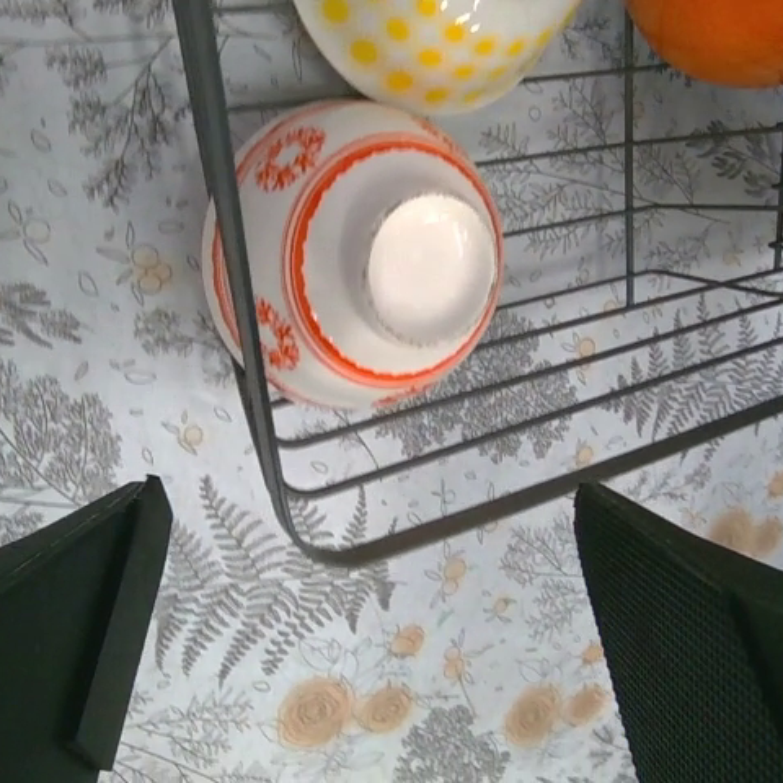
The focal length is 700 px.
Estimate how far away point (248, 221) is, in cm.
21.9
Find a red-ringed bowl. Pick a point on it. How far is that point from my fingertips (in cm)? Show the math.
Where the fingertips would meet: pixel (366, 487), depth ≈ 14.9 cm
Red-ringed bowl: pixel (354, 252), depth ≈ 20.8 cm
Forward = object depth - fingertip depth = 20.8 - 14.9 = 5.9 cm
Right of the fingertips ≈ -0.4 cm
Down from the fingertips ≈ -6.2 cm
Distance = sqrt(forward^2 + right^2 + down^2) = sqrt(5.9^2 + (-0.4)^2 + (-6.2)^2) = 8.6 cm
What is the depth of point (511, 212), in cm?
32.2
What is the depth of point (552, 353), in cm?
35.4
